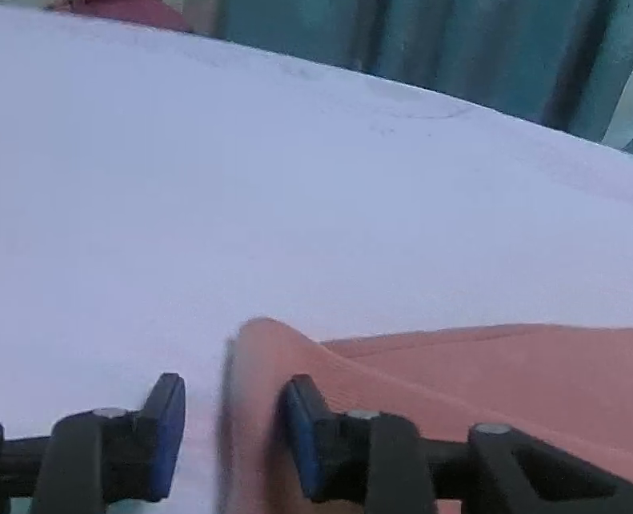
* **the point at x=435, y=19 depth estimate:** 1125 millimeters
* **the point at x=435, y=19–the point at x=293, y=155 distance:** 970 millimeters
* **the point at x=412, y=314 depth:** 221 millimeters
* **depth of the point at x=504, y=308:** 235 millimeters
* **3D distance between the point at x=389, y=76 and the point at x=412, y=314:** 1048 millimeters
* **front-most of the point at x=293, y=155, the point at x=389, y=76:** The point at x=293, y=155
